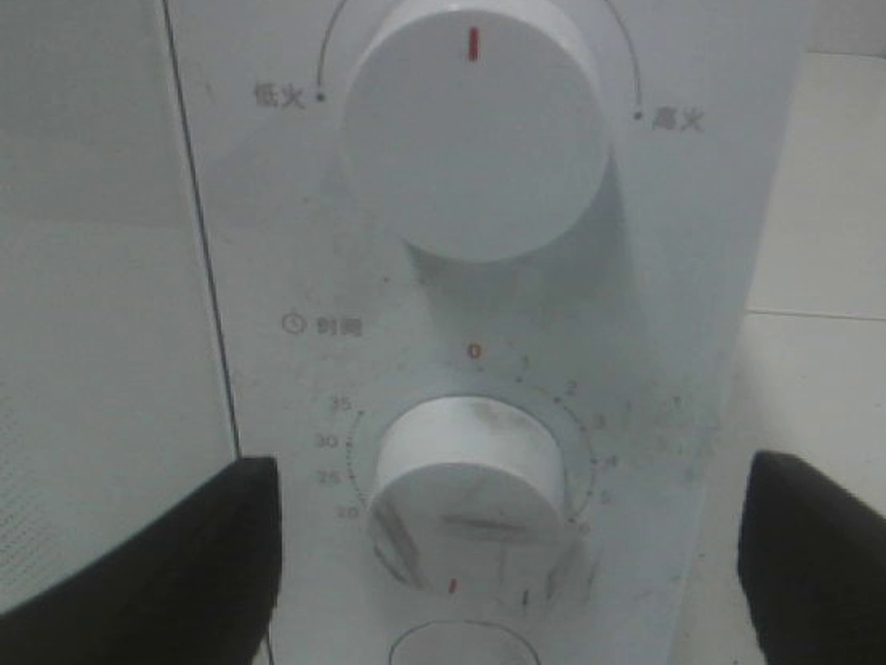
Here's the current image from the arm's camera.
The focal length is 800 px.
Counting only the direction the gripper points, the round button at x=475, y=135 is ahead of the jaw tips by 0.008 m.
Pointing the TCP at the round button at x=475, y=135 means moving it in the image up.
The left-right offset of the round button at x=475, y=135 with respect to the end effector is 0.005 m left.
